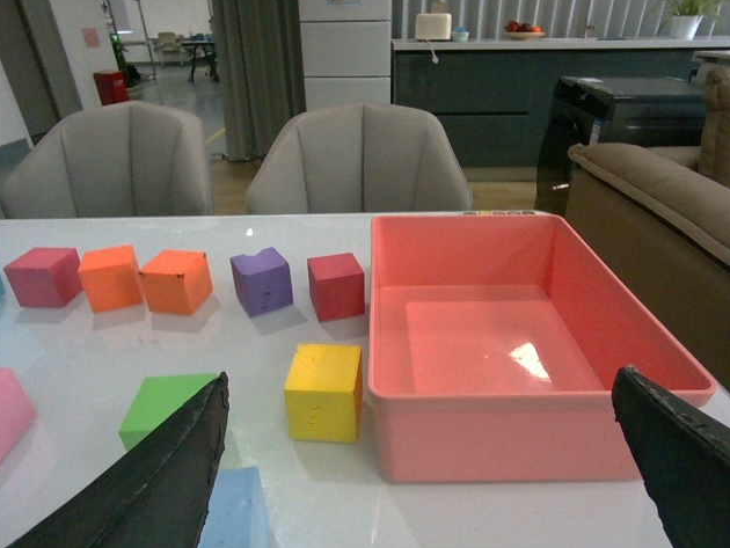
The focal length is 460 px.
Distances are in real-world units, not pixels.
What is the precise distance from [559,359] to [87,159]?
1078mm

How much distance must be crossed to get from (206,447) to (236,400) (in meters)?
0.396

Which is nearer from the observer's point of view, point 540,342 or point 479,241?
point 540,342

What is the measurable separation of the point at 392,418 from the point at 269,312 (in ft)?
1.014

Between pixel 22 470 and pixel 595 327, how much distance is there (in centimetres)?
55.8

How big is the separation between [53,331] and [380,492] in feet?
1.487

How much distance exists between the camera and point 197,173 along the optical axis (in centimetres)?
99.2

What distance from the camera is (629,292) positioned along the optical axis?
1.414 feet

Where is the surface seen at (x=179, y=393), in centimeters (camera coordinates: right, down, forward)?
(-15.3, 9.8, 37.6)

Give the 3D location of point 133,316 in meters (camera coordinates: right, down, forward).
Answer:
(-0.297, 0.055, 0.589)

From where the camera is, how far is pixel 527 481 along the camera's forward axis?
1.214 ft

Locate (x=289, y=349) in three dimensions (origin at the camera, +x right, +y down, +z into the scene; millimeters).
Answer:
(-88, 87, 532)

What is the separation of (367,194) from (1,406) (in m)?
0.813

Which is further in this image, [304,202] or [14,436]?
[304,202]

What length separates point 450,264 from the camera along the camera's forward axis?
623 millimetres

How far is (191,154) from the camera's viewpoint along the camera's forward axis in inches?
39.56

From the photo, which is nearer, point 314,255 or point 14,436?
point 14,436

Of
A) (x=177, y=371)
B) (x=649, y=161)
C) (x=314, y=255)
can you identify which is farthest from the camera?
(x=649, y=161)

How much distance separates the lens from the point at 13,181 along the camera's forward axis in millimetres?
1018

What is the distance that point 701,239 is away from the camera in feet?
3.551

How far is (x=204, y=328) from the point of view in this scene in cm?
56.7

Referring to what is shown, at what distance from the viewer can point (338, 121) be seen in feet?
3.462

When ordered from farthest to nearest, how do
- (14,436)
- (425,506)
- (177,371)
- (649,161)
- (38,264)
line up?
(649,161), (38,264), (177,371), (14,436), (425,506)
